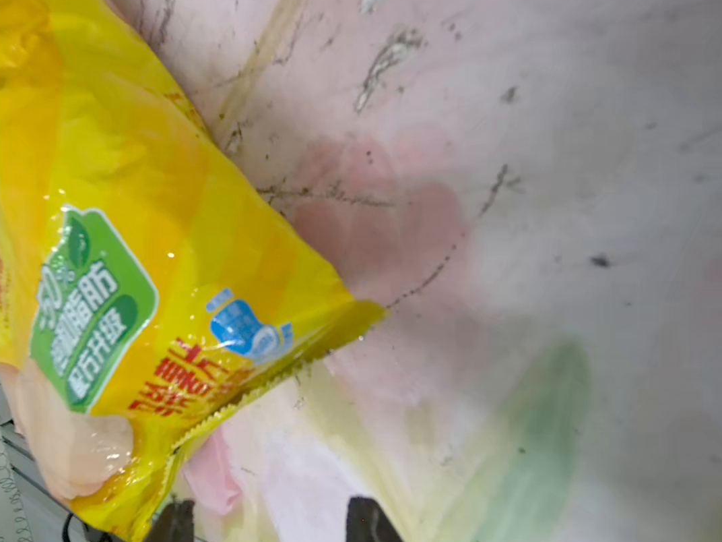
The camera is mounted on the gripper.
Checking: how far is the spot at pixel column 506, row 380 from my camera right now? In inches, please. 4.6in
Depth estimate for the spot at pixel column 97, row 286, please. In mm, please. 98mm
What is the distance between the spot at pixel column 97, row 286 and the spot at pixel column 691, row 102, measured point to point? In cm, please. 12.1cm
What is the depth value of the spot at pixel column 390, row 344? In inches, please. 5.2in
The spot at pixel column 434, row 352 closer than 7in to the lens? yes
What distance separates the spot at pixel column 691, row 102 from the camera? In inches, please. 3.5in
